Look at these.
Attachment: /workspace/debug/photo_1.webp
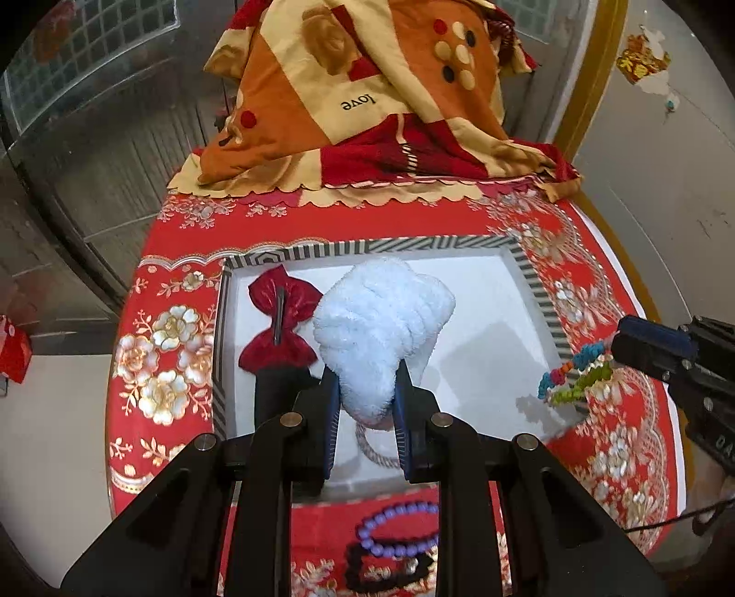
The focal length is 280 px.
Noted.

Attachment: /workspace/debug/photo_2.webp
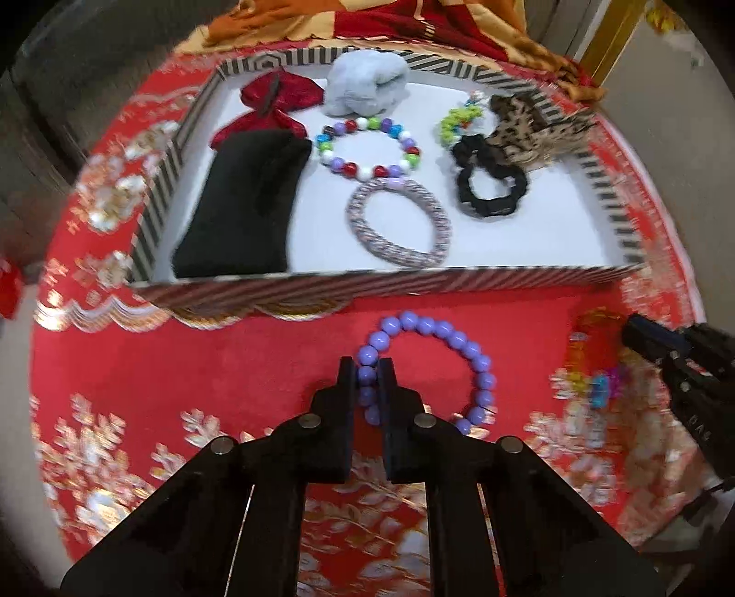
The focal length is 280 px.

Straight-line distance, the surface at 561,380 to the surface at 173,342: 225 mm.
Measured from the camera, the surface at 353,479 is 114 mm away.
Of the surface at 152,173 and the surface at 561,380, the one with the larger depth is the surface at 152,173.
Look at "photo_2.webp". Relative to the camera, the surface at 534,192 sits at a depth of 183 mm.
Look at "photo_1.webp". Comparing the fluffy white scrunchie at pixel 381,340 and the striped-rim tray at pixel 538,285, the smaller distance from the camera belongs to the fluffy white scrunchie.
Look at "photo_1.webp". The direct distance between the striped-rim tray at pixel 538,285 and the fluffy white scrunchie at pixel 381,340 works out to 252 mm.
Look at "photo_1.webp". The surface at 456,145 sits 411 mm from the camera.
